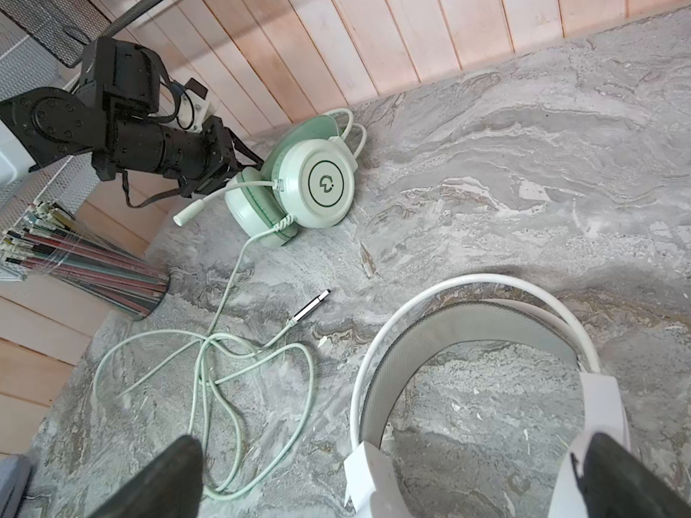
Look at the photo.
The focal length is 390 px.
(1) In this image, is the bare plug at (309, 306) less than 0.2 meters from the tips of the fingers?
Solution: no
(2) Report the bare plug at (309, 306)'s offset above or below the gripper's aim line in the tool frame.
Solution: down: 0.176 meters
